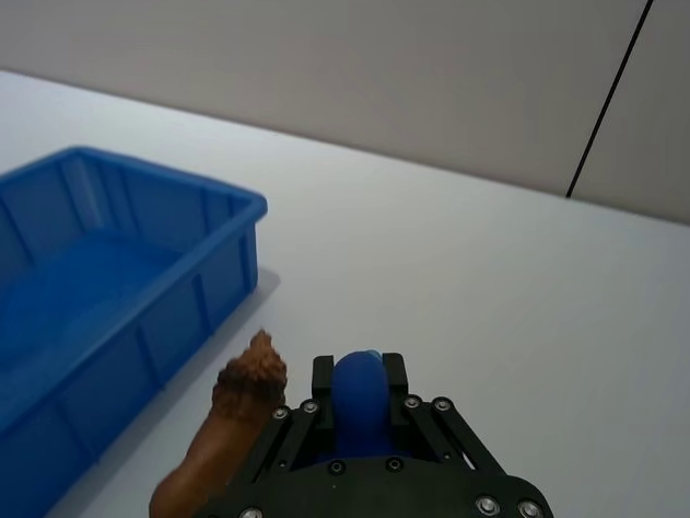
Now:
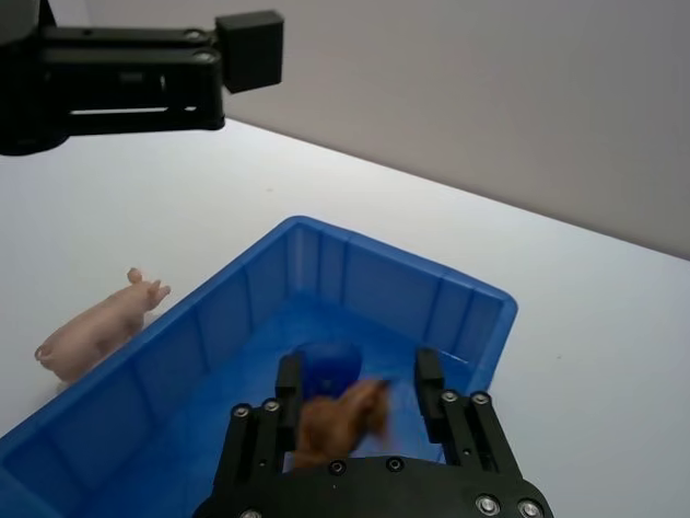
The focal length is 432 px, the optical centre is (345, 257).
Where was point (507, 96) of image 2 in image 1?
[326, 40]
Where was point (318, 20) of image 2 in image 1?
out of view
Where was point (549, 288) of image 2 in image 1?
[363, 213]
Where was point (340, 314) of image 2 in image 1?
[137, 246]
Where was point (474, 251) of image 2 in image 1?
[299, 188]
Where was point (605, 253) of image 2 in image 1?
[429, 182]
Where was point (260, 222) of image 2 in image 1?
hidden
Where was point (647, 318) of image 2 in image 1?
[452, 230]
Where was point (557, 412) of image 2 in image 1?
[334, 311]
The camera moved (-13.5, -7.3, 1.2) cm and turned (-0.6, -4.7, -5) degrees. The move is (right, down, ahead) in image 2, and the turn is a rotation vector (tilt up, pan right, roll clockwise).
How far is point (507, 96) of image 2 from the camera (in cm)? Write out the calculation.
Match in image 1: (326, 40)
Lens distortion: small
Corrected for the turn = (326, 40) rotated by (0.6, 4.7, 5) degrees = (381, 35)
Shift in x = 381 − 507 = -126 px
Pixels from centre = 381 − 345 = 36 px
Depth = (focal length × move right − pixels from centre × move ahead) / shift = (432 × (-13.5) − 36 × 1.2) / (-126) = (-5832 − 43.2) / (-126) = -5875.2 / (-126) = 46.6 cm
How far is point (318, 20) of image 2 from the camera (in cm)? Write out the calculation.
Match in image 1: out of view, so can't triangulate
Estimated depth ≈ 51.3 cm
